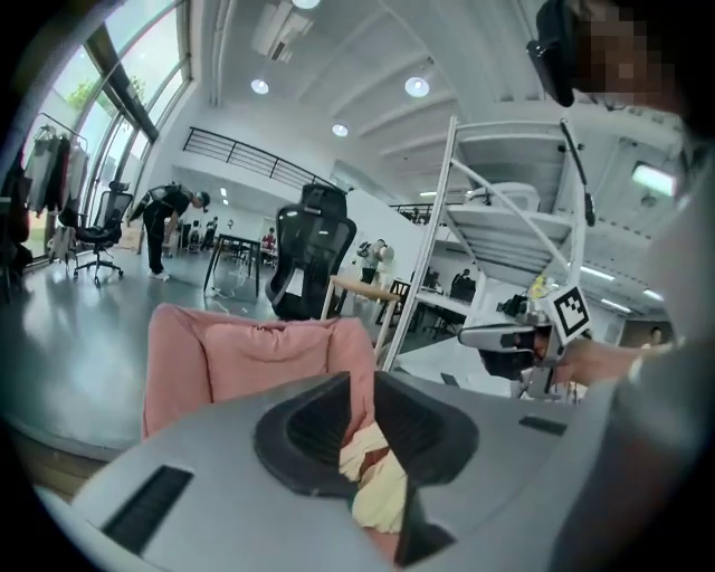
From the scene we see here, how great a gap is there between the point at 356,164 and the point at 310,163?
2151mm

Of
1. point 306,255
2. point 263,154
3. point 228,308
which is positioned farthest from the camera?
point 263,154

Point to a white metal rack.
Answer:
(525, 246)

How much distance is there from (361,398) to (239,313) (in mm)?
1599

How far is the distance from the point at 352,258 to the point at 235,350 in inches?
197.59

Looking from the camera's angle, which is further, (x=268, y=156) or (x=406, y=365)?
(x=268, y=156)

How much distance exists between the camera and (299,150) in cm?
490.6

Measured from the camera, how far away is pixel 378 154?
6615 mm

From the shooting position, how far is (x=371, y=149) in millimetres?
6399

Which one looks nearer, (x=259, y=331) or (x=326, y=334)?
(x=259, y=331)

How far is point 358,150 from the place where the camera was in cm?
619.4

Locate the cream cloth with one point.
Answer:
[374,479]

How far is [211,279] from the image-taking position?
2.158 metres

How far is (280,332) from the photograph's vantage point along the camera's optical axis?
46.6cm

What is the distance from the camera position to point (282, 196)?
515.3 cm

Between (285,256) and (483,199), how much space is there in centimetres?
117.9

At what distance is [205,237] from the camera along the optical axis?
492.6cm

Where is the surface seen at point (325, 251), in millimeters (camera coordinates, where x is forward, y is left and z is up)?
(994, 205, 206)

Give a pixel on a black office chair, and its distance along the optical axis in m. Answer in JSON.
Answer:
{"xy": [311, 251], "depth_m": 0.984}

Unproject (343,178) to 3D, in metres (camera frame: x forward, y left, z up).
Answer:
(6.708, 0.715, 4.792)
